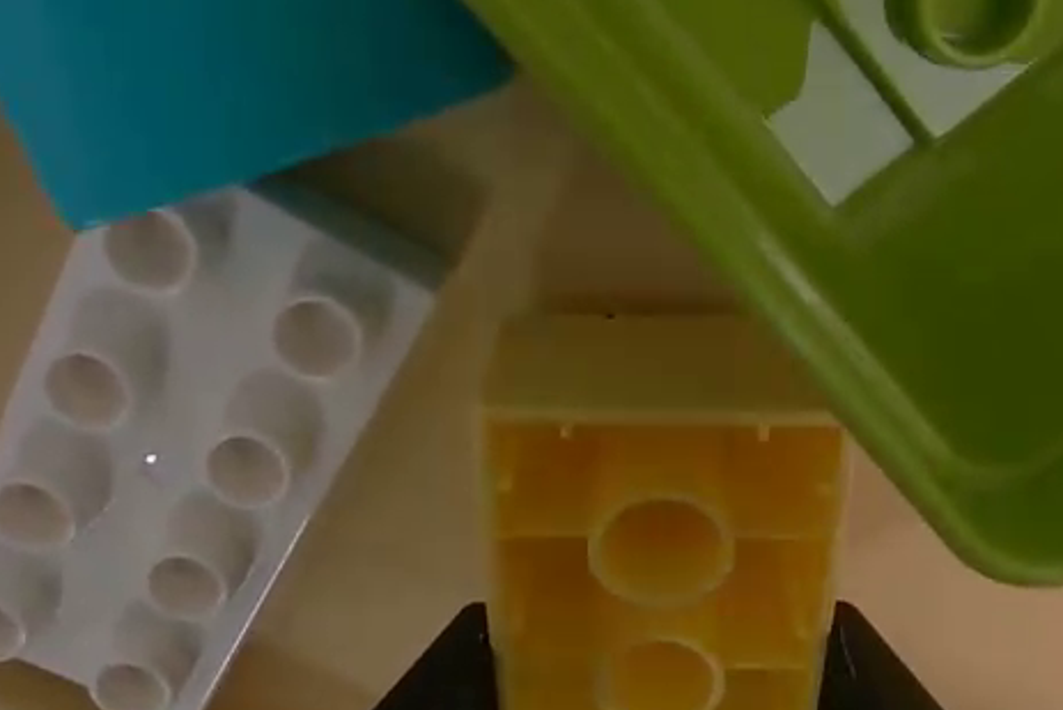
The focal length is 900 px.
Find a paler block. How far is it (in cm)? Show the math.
Location: (662, 449)
Edges: (494, 562), (832, 562)
Size in pixels = 832 - 494 = 338 px
Actual size ≈ 3.1 cm
Distance from the camera = focal length · actual size / size in pixels = 900 · 3.1 / 338 = 8.3 cm
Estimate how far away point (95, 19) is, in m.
0.06
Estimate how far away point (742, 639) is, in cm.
8.4
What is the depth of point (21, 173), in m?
0.09
